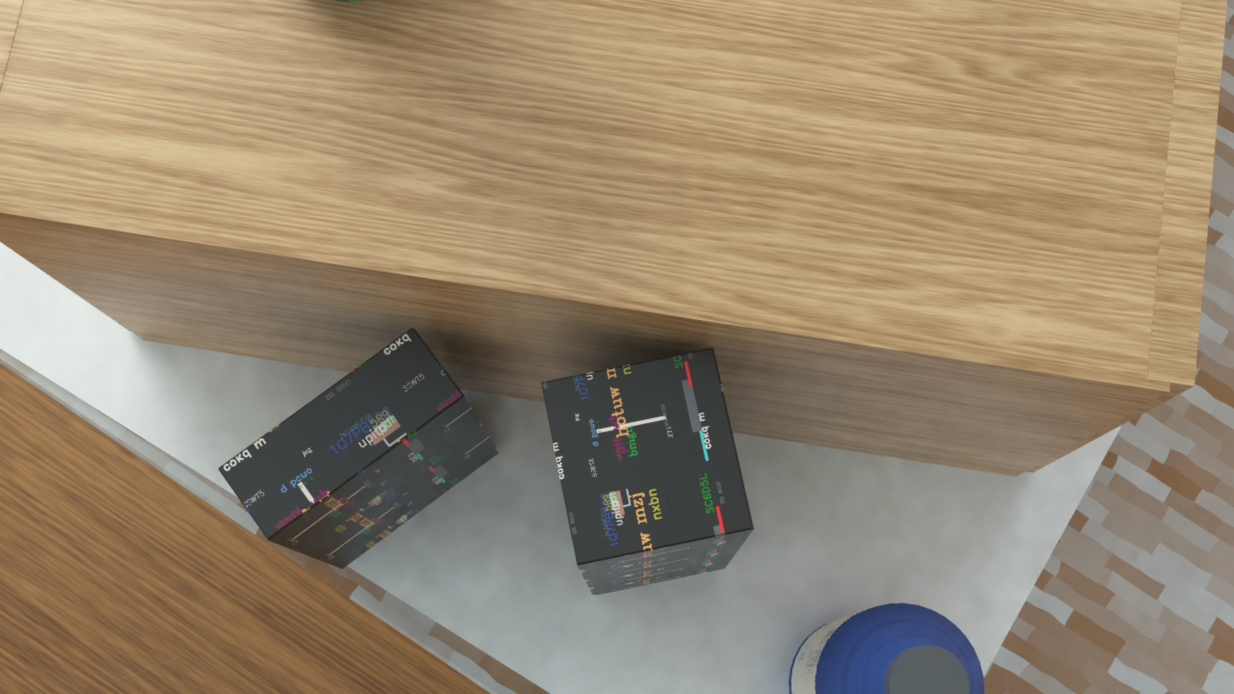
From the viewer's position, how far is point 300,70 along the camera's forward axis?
60.5cm

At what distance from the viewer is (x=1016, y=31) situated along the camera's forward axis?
23.79 inches

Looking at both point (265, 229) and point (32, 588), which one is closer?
point (265, 229)

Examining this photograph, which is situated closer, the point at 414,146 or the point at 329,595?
the point at 414,146

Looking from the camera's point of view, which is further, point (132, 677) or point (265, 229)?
point (132, 677)

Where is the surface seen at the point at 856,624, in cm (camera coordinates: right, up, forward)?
(9.9, -11.5, 64.9)

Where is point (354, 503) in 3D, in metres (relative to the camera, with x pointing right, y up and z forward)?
(-0.116, -0.069, 0.690)

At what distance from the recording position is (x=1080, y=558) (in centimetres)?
80.1

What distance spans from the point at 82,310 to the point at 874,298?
0.46m

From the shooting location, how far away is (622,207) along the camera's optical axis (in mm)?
592

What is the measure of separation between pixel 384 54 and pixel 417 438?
16.2 centimetres

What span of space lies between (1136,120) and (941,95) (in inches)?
2.92

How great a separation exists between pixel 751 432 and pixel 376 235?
0.28m

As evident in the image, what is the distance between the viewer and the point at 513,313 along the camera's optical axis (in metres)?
0.62

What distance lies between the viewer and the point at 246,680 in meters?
1.51

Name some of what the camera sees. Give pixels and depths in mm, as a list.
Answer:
- box (648, 470): 600 mm

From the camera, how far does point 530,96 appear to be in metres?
0.60

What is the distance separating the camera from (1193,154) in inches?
23.32
